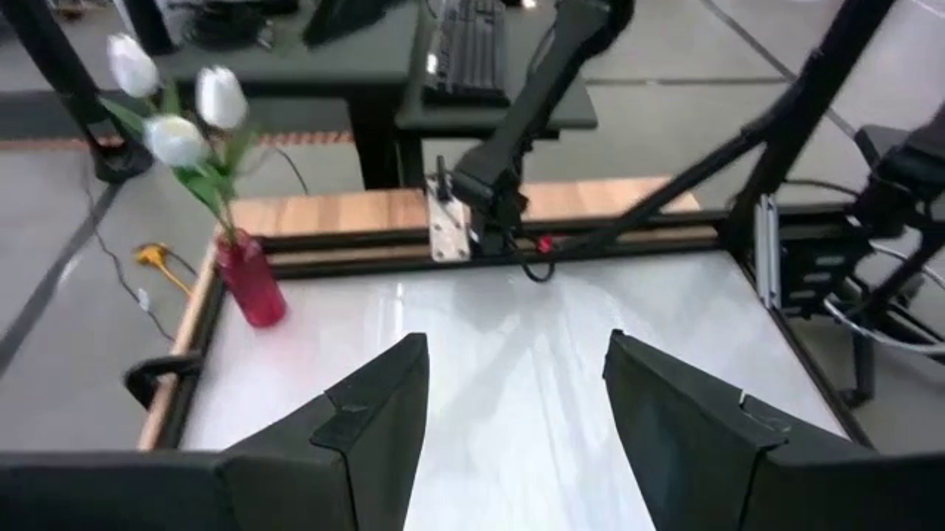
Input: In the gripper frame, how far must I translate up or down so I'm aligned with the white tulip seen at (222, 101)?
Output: Up 5.3 cm.
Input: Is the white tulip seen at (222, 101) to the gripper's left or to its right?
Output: Left.
